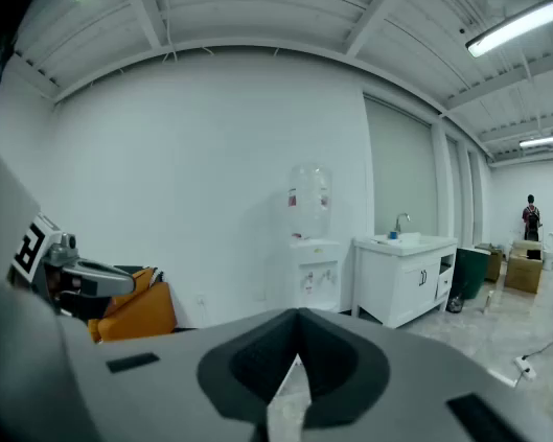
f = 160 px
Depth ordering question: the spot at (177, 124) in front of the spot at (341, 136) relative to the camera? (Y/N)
Y

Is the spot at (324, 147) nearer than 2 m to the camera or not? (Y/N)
Y

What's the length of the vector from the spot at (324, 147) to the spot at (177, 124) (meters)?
About 1.27 m

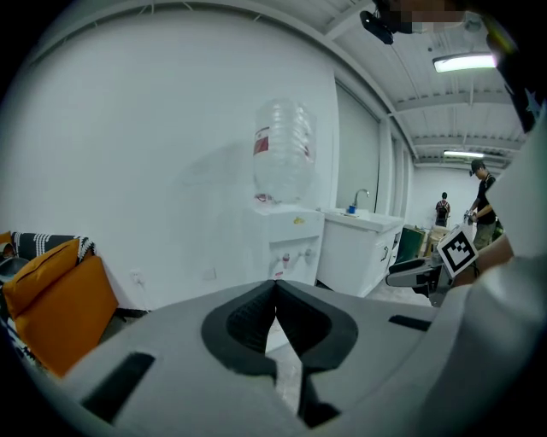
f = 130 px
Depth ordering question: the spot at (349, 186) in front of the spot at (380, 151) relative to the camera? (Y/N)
Y

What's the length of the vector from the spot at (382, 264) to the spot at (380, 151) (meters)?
About 2.25 m

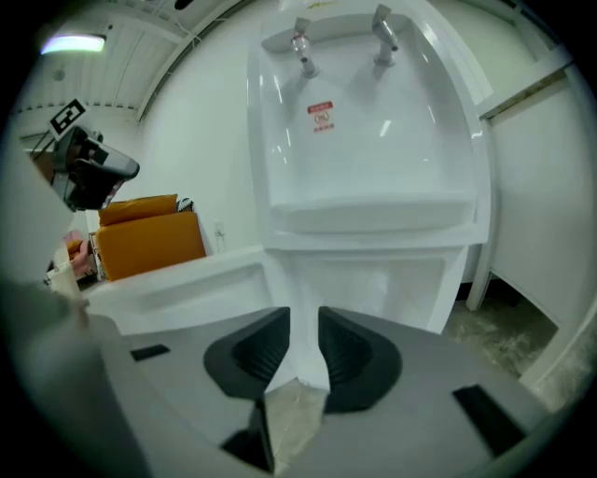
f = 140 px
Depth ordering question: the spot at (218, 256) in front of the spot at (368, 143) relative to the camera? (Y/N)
N

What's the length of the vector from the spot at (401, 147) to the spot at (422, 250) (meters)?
About 0.12 m

